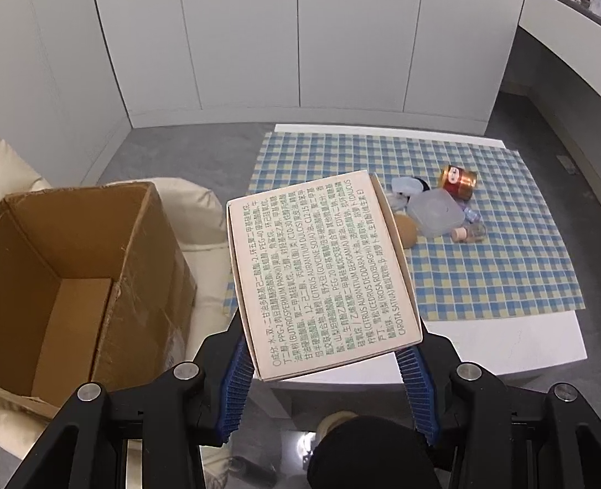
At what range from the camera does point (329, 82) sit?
4.370 feet

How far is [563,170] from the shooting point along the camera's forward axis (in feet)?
4.27

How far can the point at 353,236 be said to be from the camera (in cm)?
8.8

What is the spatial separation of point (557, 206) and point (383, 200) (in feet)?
5.01

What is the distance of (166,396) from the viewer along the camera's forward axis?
7.0cm

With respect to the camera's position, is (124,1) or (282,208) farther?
(124,1)

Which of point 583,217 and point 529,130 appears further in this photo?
point 529,130

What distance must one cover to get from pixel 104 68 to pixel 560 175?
7.360 feet

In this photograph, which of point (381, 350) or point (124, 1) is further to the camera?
point (124, 1)

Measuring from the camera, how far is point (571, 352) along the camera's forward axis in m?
0.39

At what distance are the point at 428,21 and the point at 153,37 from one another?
1.15m

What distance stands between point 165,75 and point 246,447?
58.45 inches

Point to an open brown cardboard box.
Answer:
(67,283)

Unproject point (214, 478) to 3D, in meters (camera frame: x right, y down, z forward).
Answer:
(-0.122, 0.317, 0.372)

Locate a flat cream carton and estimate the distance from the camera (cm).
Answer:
(321, 269), 8.6 cm

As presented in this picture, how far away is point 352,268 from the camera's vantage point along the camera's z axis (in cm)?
8.6

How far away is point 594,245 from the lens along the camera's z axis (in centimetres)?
102.5

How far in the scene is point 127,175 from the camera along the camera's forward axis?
4.435ft

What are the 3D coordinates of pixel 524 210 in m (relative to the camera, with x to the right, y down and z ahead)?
(0.439, -0.062, 0.561)
